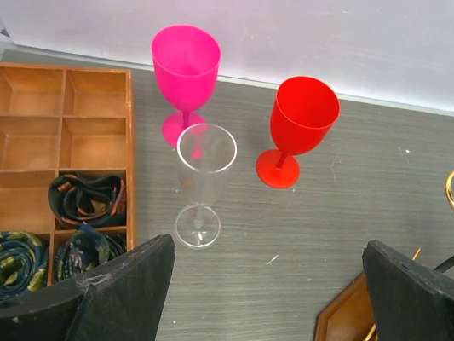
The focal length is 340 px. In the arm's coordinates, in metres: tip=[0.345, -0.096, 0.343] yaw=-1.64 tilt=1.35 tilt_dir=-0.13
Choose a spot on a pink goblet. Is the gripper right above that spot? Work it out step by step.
Pink goblet: at (186, 54)
Where the gripper would land: (209, 326)
Offset right in the image ≈ -0.071 m
Offset up in the image ≈ 0.328 m
Image right, in the arm's axes = (cos(yaw), sin(yaw)) = (cos(-1.64), sin(-1.64)) = (-0.069, -0.998)
Image up, in the arm's axes = (-sin(yaw), cos(yaw)) = (0.998, -0.069)
Move = offset right · image right + offset up · image up = -0.071 · (-0.069, -0.998) + 0.328 · (0.998, -0.069) = (0.332, 0.048) m
Target = tip + move = (0.345, -0.096) + (0.332, 0.048) = (0.677, -0.048) m
Length of the move = √(0.332² + 0.048²) = 0.335 m
Lined up (within 0.02 m)? 0.335 ≥ 0.02, so no
